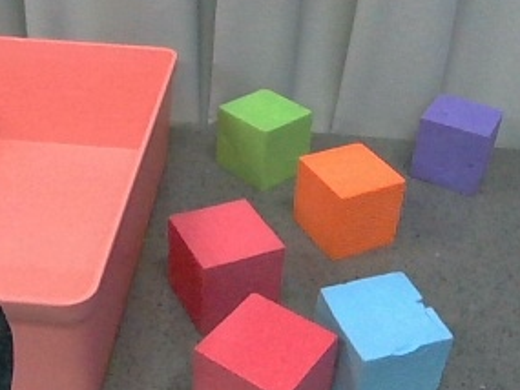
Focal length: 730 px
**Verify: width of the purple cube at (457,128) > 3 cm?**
Yes.

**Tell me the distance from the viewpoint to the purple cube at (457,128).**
The purple cube at (457,128) sits about 62.8 cm away.

